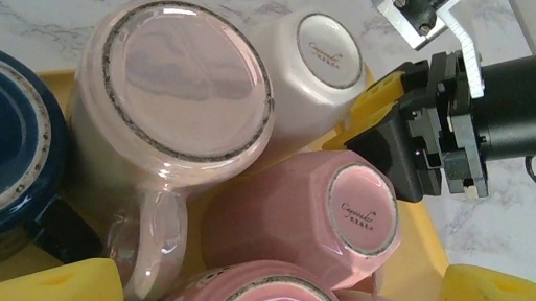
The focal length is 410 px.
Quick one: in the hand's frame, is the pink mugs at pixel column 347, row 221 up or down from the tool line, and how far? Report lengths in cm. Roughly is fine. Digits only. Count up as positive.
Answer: -5
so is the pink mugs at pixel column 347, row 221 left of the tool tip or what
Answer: No.
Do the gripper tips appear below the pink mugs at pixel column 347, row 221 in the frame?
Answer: Yes.
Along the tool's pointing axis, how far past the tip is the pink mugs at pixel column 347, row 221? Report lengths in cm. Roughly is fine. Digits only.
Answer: 9
